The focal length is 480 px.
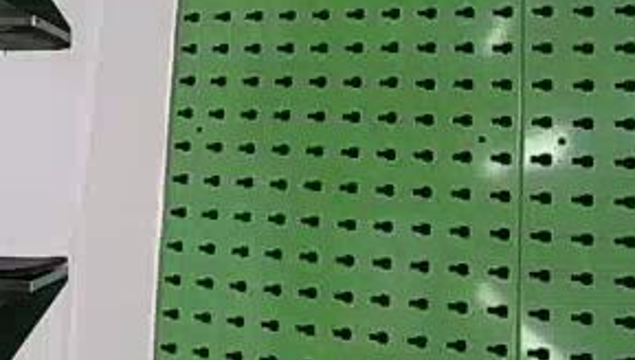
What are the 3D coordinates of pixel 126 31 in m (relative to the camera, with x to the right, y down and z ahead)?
(-0.241, -0.187, 0.567)

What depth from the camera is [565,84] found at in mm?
649

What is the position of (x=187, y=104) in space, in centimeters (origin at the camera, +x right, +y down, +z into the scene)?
(-19.7, -11.5, 69.9)

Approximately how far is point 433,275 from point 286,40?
1.275ft

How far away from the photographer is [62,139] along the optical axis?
0.459 metres

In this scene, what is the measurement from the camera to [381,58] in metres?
0.673

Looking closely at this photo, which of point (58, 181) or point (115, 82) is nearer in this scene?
point (58, 181)

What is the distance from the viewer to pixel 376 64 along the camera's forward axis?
674mm

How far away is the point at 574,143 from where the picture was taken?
646mm

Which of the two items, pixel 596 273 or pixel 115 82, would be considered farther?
pixel 596 273

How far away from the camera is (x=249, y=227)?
2.249 feet

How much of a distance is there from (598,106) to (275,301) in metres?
0.503

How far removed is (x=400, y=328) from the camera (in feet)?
2.167

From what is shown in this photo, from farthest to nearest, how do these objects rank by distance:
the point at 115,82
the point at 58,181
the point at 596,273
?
the point at 596,273, the point at 115,82, the point at 58,181

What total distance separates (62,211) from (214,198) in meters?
0.252

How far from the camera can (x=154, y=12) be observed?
649 mm

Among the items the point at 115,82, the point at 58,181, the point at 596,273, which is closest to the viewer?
the point at 58,181

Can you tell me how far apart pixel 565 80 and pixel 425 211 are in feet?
0.829

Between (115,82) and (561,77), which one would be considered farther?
(561,77)

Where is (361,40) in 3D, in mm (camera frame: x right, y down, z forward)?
(61, -200, 677)

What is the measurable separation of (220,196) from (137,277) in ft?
0.528

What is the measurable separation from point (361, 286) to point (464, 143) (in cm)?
23.9

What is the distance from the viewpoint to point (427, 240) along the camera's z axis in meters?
0.661
